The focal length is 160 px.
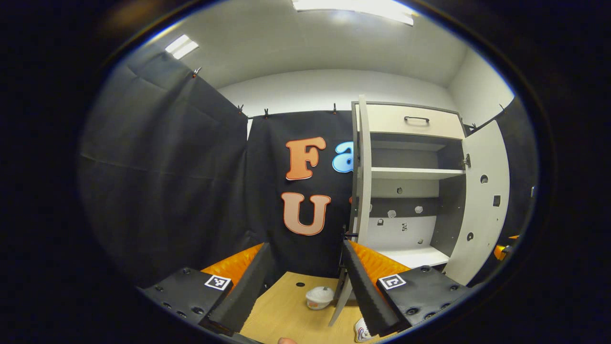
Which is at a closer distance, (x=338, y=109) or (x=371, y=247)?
(x=371, y=247)

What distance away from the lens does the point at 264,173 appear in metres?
1.011

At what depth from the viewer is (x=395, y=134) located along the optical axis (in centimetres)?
51.1

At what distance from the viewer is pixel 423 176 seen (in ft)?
1.791

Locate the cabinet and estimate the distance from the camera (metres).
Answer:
(411,191), 0.677 metres

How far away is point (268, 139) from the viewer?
107.4cm

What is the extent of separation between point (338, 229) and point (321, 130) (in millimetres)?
749

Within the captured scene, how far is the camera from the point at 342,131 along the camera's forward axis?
0.957 m

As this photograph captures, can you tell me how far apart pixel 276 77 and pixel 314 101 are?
876mm

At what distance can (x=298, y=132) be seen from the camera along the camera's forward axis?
1029 millimetres

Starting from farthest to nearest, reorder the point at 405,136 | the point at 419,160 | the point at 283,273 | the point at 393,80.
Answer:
the point at 393,80, the point at 283,273, the point at 419,160, the point at 405,136

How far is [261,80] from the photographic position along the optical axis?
189.4 centimetres

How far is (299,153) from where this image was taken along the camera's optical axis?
3.263ft

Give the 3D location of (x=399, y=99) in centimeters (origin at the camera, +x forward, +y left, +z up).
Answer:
(149.4, -123.6, 111.7)

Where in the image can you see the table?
[287, 310]

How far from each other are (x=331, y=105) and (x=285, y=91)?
1.076 meters

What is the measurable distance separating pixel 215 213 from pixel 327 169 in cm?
73.1

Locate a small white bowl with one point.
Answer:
(319, 297)

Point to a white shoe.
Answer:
[361, 329]

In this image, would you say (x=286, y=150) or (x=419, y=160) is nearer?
(x=419, y=160)

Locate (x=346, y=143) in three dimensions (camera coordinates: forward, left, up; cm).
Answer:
(92.4, -26.1, 22.3)
